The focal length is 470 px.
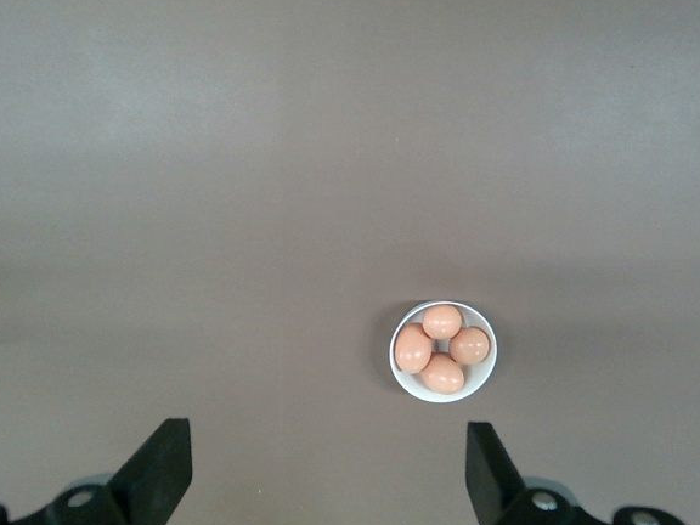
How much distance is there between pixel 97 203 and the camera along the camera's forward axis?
0.53 meters

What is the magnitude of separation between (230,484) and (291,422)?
118mm

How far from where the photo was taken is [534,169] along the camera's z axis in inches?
20.47

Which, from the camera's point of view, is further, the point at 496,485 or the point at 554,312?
the point at 554,312

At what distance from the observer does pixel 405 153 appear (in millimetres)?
518

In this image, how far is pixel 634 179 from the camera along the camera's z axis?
52.0 centimetres

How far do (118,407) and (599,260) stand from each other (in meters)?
0.60

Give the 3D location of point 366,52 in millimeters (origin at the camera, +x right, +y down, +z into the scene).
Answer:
(18, -223, 498)

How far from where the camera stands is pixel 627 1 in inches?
19.06

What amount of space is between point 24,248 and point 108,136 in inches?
6.49

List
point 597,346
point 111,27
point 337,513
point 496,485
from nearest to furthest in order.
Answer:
point 496,485 < point 111,27 < point 597,346 < point 337,513

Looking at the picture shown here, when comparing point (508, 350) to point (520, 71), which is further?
point (508, 350)

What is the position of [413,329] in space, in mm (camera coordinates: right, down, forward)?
(71, 75, 521)

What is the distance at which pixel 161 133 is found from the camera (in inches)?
20.34

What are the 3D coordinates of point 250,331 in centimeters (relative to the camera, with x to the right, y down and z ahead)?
(-11.7, 8.1, 56.1)

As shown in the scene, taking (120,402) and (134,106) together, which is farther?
(120,402)

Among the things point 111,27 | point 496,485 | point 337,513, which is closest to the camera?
point 496,485

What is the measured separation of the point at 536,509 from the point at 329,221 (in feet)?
1.48

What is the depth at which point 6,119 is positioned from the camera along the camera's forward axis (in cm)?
51.6

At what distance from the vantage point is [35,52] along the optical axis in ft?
1.65

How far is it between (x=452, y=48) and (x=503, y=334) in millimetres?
330

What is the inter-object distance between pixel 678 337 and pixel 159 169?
64.2 centimetres

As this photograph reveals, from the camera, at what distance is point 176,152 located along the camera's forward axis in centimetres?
52.1
